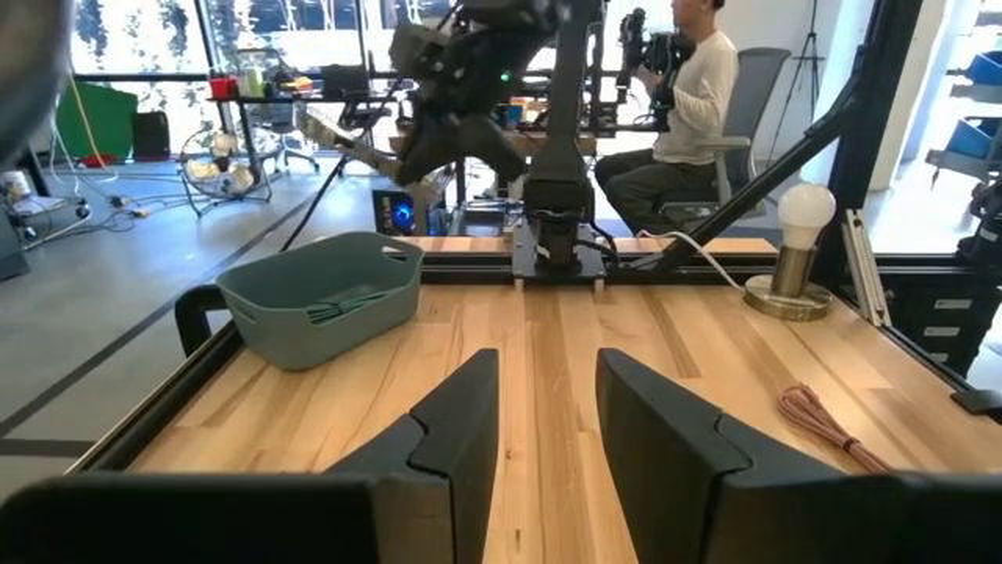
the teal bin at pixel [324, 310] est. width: 20.8 cm
